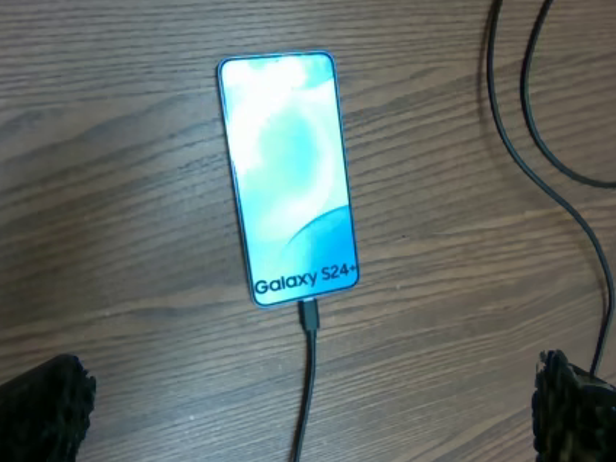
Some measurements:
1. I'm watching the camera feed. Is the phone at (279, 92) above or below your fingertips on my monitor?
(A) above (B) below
A
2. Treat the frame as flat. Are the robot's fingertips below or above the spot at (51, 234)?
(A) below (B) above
A
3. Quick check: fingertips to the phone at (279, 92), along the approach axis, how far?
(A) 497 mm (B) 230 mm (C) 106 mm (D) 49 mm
B
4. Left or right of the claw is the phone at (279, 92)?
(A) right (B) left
B
